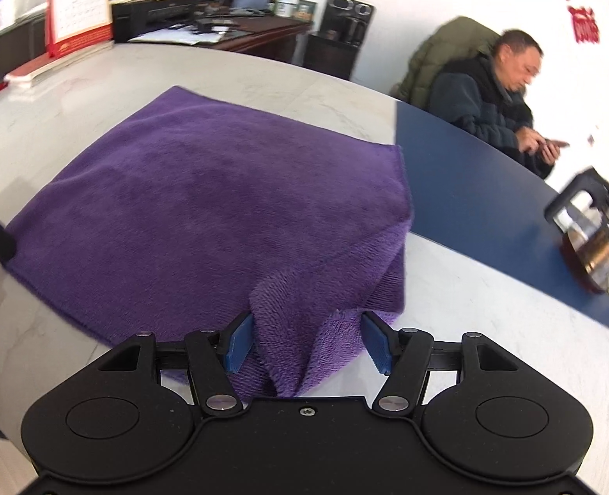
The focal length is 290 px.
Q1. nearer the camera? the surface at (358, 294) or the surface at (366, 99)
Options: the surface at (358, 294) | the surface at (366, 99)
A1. the surface at (358, 294)

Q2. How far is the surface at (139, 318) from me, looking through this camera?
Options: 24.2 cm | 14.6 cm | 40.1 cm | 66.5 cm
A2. 14.6 cm

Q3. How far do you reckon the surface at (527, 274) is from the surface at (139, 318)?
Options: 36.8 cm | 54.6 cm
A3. 36.8 cm

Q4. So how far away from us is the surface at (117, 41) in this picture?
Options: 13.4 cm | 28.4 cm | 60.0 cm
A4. 60.0 cm

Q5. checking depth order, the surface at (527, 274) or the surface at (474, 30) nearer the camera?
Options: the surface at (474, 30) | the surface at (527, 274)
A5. the surface at (527, 274)

